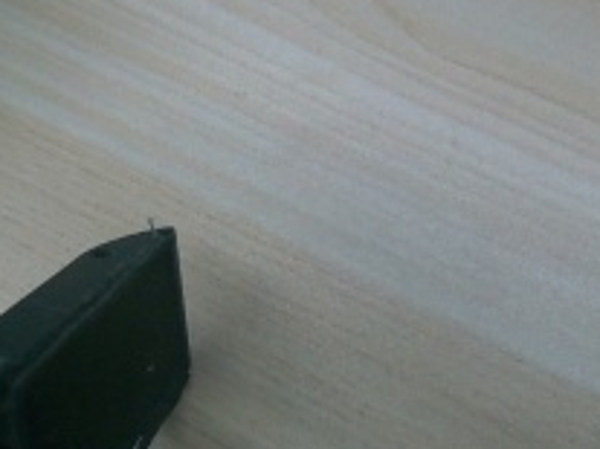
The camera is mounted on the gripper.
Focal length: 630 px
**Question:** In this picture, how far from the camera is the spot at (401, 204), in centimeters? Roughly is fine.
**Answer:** 11 centimeters

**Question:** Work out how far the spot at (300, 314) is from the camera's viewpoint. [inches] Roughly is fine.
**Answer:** 4 inches

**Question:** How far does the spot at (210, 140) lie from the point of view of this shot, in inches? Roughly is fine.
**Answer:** 5 inches

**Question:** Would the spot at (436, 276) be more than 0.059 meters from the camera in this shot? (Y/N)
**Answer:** Y

